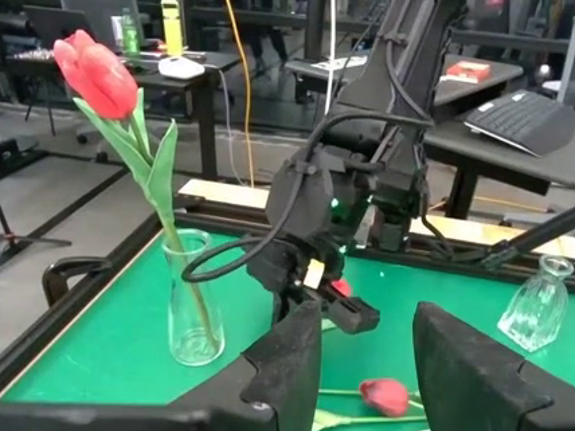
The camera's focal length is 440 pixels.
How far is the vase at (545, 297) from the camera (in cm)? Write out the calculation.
Real size ≈ 11.6 cm
Edge pixels: (518, 343), (568, 260)
Apparent size = √((568 − 518)² + (343 − 260)²) = 97 px
Distance from the camera = focal length × real size ÷ apparent size = 440 × 11.6 ÷ 97 = 52.6 cm
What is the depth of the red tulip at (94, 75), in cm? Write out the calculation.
Real size ≈ 3.1 cm
Edge pixels: (78, 92), (114, 56)
Apparent size = √((114 − 78)² + (92 − 56)²) = 51 px
Distance from the camera = focal length × real size ÷ apparent size = 440 × 3.1 ÷ 51 = 26.7 cm
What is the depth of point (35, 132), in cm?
310.5
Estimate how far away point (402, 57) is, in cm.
42.0
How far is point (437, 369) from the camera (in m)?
0.085
